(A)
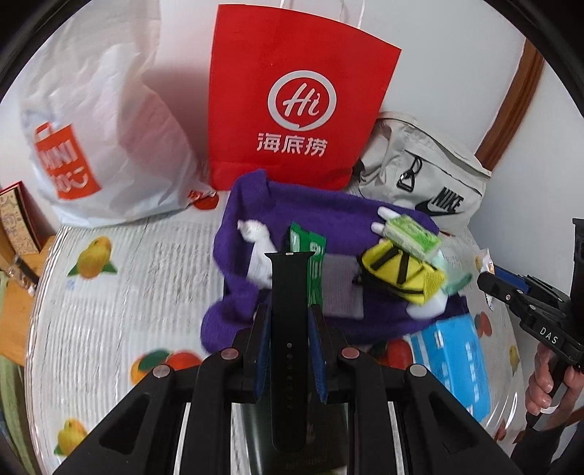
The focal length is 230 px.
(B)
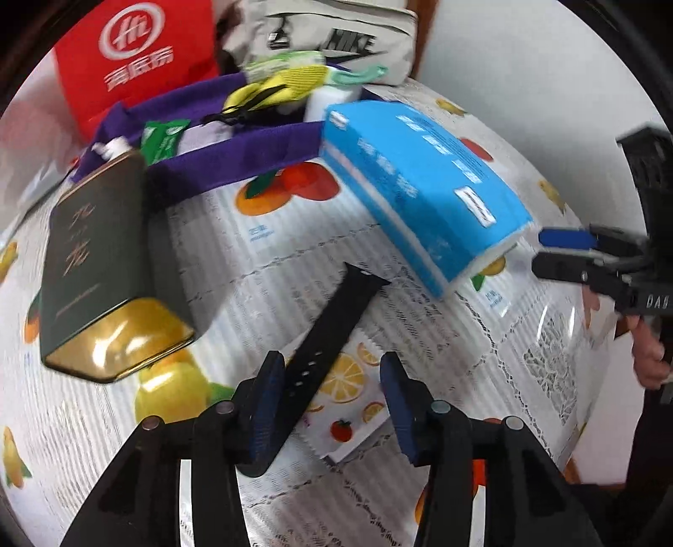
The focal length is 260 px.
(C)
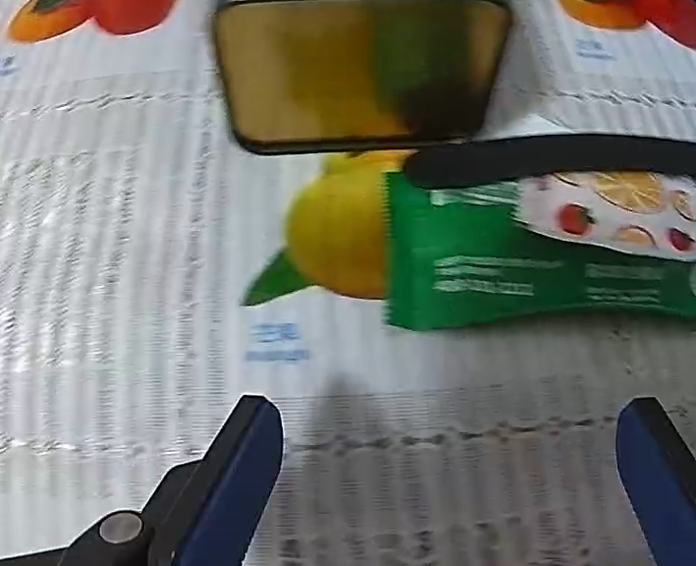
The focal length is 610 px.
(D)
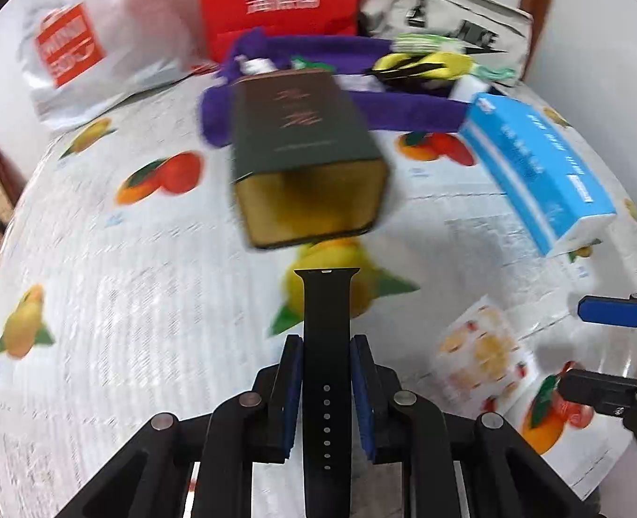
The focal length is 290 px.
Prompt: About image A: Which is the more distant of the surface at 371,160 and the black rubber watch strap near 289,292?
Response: The surface at 371,160.

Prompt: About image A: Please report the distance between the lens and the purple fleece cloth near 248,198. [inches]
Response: 11.4 in.

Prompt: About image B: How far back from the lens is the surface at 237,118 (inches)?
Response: 7.7 in.

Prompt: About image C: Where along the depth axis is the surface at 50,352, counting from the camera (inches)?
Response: 6.2 in.

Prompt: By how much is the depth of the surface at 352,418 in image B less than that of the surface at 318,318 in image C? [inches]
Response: 1.6 in.

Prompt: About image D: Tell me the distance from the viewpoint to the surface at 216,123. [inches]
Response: 8.2 in.

